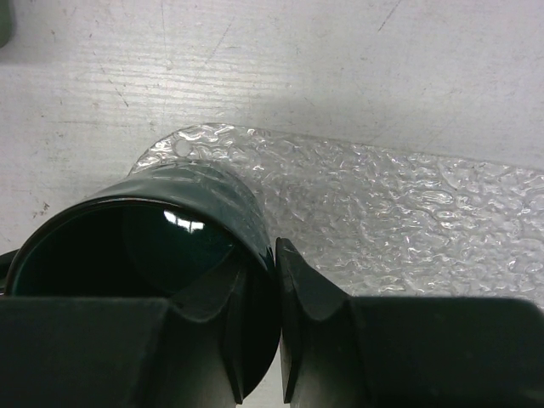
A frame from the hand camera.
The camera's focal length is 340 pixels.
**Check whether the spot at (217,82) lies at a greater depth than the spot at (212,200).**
yep

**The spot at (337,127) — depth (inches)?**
7.2

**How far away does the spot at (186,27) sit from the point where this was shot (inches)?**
6.6

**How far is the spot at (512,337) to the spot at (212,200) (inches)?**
3.9

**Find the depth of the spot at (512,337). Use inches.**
1.2

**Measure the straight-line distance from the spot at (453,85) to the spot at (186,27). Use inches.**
5.7

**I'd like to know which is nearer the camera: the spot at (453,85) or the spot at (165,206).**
spot at (165,206)

